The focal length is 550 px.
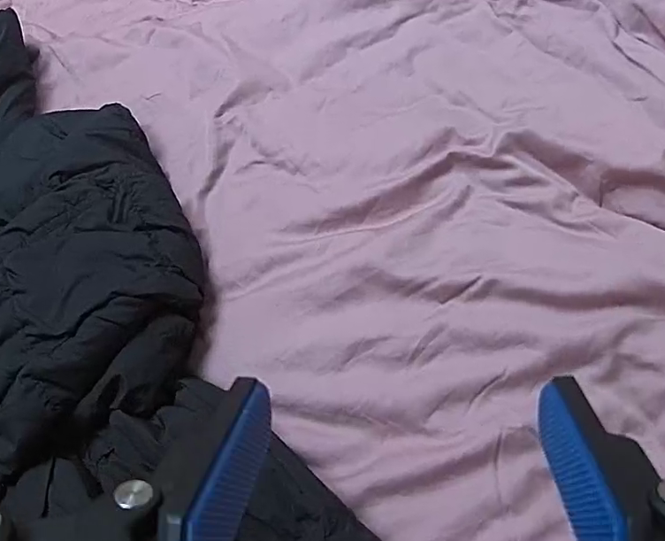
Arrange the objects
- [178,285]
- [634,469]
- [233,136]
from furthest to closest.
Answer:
[233,136] → [178,285] → [634,469]

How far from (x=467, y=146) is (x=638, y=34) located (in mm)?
181

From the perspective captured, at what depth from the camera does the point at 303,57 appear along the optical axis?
0.460 metres

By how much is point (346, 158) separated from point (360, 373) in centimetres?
16.5

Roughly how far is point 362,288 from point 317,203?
81 mm

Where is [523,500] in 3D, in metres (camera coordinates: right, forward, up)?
(0.110, 0.291, -0.140)

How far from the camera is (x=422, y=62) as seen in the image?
42.3cm

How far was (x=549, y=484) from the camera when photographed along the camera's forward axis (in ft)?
0.958

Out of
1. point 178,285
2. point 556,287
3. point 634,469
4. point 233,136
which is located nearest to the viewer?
point 634,469

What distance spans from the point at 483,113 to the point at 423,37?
0.330 feet

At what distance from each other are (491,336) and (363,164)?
16.1 cm

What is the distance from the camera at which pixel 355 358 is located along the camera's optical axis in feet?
1.133

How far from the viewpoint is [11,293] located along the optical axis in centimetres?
36.0

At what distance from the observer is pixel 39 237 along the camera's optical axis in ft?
1.260

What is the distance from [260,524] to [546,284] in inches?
9.04

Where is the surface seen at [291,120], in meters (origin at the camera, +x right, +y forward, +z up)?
(-0.036, 0.436, 0.122)

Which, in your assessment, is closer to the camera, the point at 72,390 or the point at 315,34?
the point at 72,390

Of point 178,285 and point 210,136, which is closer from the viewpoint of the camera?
point 178,285

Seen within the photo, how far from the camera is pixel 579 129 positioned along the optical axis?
1.163 feet

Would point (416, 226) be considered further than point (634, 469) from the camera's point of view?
Yes

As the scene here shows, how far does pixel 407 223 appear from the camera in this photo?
1.202 ft

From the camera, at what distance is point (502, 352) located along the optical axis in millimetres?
321

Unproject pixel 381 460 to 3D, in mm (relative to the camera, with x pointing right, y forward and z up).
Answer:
(28, 320, -117)
